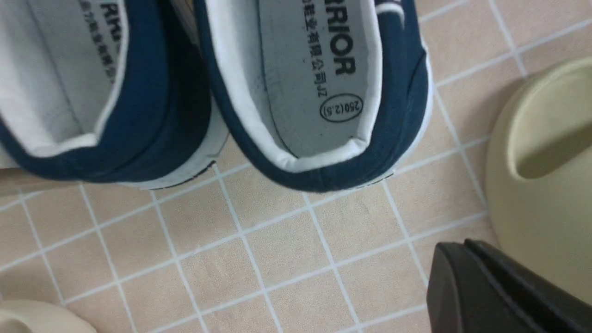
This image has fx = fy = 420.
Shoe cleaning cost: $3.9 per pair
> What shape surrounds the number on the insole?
The number is surrounded by an oval outline.
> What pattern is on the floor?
The floor has a grid of pale lines between small beige tiles.
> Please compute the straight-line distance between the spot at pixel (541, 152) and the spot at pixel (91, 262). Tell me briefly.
It's about 28.8 cm.
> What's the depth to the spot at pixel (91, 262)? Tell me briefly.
29.0 cm or so.
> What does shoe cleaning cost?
Shoe cleaning costs $3.9 per pair.
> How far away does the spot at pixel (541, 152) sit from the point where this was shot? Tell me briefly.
Close to 22.1 cm.
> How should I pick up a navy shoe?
Grip the padded heel rim with one finger inside and one outside, then lift gently.
